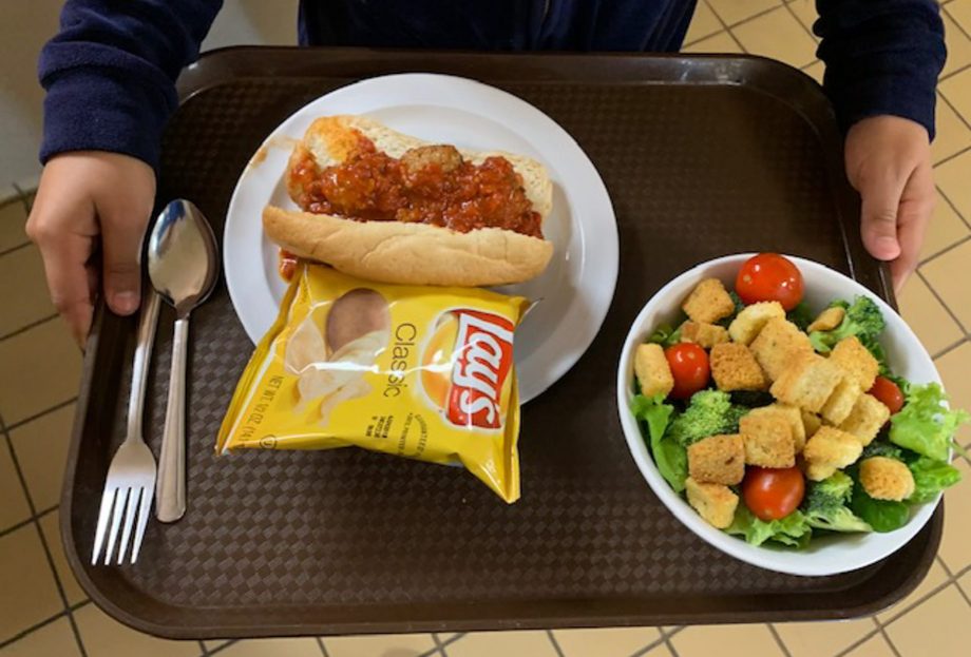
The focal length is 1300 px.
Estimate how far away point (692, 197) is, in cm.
78.4
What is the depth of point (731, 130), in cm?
80.3
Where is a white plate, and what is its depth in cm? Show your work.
Location: (460, 128)
Endpoints: (248, 166), (615, 248)
Apparent size = sqrt((615 - 248)**2 + (248 - 166)**2) = 376 px
True size ~ 21.8 cm
Depth = focal length * true size / apparent size = 1300 * 21.8 / 376 = 75.4 cm
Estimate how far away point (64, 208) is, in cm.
70.1
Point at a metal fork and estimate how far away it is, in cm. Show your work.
Location: (131, 458)
Endpoints: (118, 563), (152, 291)
Apparent size = sqrt((152 - 118)**2 + (563 - 291)**2) = 274 px
True size ~ 14.5 cm
Depth = focal length * true size / apparent size = 1300 * 14.5 / 274 = 68.8 cm
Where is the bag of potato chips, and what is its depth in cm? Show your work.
Location: (385, 375)
Endpoints: (246, 367), (514, 384)
Apparent size = sqrt((514 - 246)**2 + (384 - 367)**2) = 269 px
True size ~ 13.7 cm
Depth = focal length * true size / apparent size = 1300 * 13.7 / 269 = 66.2 cm
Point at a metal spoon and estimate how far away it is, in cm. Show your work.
Location: (179, 290)
Endpoints: (170, 521), (186, 201)
Apparent size = sqrt((186 - 170)**2 + (521 - 201)**2) = 320 px
True size ~ 17.8 cm
Depth = focal length * true size / apparent size = 1300 * 17.8 / 320 = 72.3 cm
